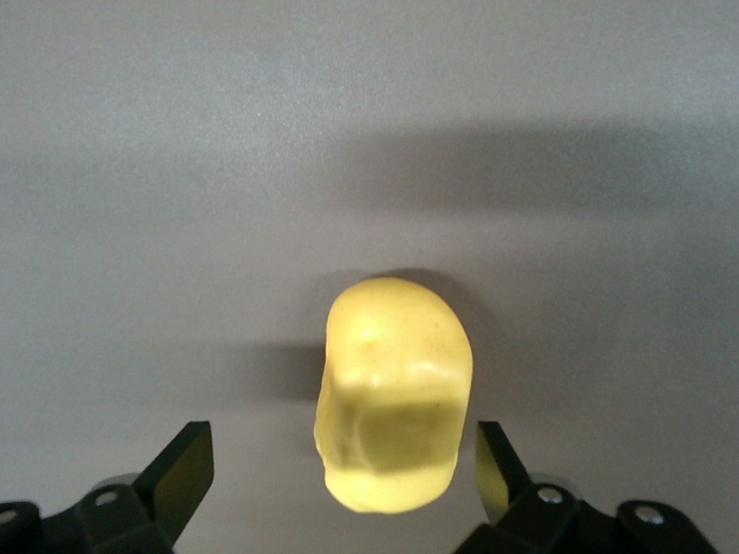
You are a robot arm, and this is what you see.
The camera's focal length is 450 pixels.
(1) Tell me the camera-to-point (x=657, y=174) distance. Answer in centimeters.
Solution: 15.7
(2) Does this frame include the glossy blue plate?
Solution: nope
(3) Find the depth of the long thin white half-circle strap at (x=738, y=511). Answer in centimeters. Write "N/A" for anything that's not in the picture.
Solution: N/A
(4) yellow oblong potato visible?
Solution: yep
